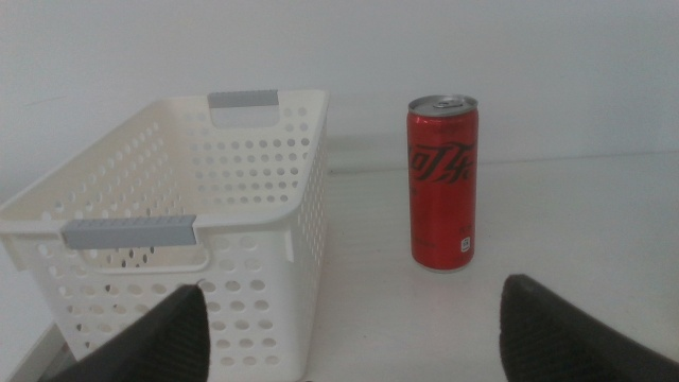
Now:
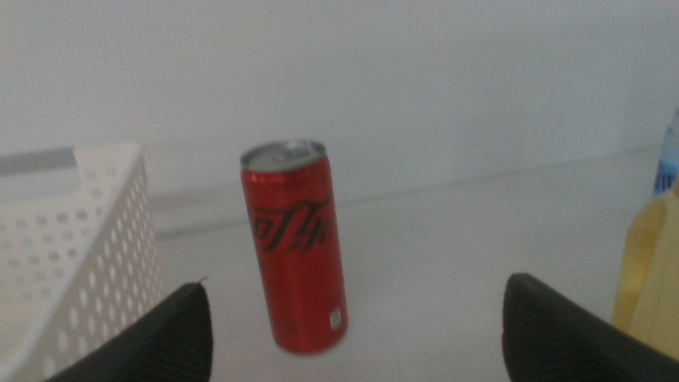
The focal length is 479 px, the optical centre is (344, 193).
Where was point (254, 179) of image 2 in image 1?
[417, 121]
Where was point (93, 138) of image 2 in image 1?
[281, 87]
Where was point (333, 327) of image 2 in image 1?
[463, 249]
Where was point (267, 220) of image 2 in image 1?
[424, 154]
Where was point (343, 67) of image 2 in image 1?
[493, 38]
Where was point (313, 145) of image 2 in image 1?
[466, 99]
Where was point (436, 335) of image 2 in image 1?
[550, 273]
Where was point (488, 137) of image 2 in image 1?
[628, 114]
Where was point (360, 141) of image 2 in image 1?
[499, 108]
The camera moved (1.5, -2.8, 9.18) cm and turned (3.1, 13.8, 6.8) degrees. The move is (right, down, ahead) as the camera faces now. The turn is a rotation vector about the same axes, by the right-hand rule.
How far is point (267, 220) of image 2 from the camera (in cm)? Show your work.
Match in image 1: (424, 154)
Lens distortion: small
Without the rotation = (424, 154) rotated by (-3.1, -13.8, -6.8) degrees = (304, 178)
Shift in y = 178 - 220 = -42 px
Pixels from centre = 178 - 193 = -15 px
Depth = (focal length * move down - pixels from centre * move ahead) / shift = (479 * (-2.8) - (-15) * 9.18) / (-42) = (-1341.2 - (-137.7)) / (-42) = -1203.5 / (-42) = 28.7 cm
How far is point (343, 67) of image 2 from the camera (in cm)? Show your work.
Match in image 1: (493, 38)
Lens distortion: small
Without the rotation = (493, 38) rotated by (-3.1, -13.8, -6.8) degrees = (355, 63)
Shift in x = 355 - 343 = 12 px
Pixels from centre = 355 - 344 = 11 px
Depth = (focal length * move right - pixels from centre * move ahead) / shift = (479 * 1.5 - 11 * 9.18) / 12 = (718.5 - 100.98) / 12 = 617.52 / 12 = 51.5 cm
